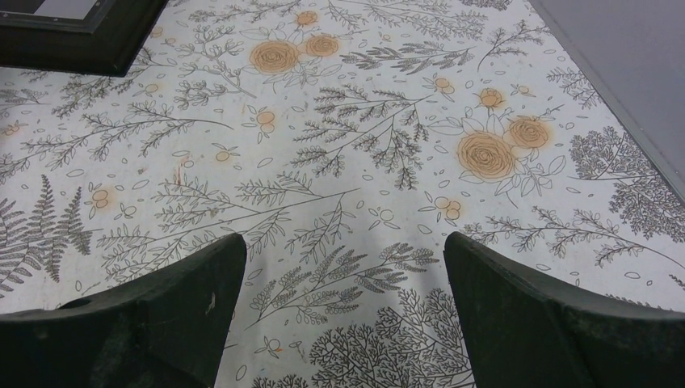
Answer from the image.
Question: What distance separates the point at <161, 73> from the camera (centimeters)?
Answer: 27.1

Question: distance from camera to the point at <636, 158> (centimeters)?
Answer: 24.2

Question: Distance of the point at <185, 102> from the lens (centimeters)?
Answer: 25.7

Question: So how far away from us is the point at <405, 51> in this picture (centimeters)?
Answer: 29.0

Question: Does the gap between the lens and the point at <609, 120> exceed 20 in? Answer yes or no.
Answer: no

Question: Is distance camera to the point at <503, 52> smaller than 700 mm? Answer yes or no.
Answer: yes

